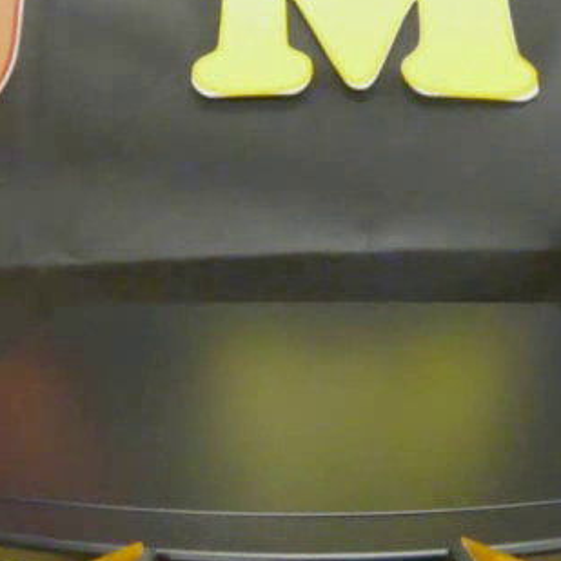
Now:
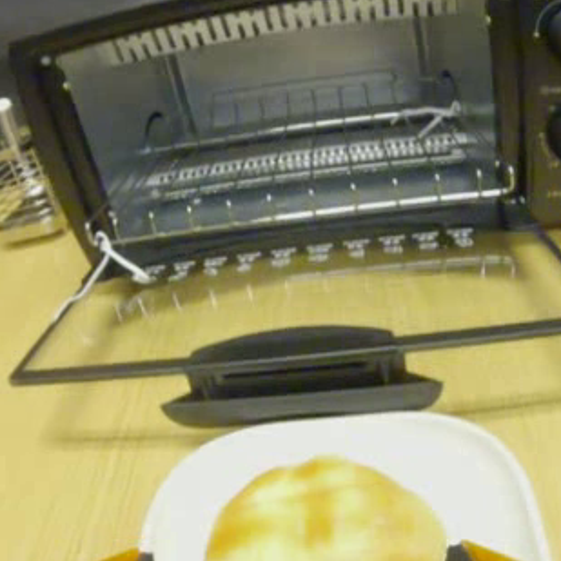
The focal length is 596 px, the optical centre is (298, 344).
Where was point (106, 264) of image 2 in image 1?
out of view
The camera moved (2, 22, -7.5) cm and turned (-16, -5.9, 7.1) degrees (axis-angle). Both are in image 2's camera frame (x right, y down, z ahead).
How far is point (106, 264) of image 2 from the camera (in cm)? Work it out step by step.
In image 1: out of view, so can't triangulate
Depth by eye ≈ 34.3 cm
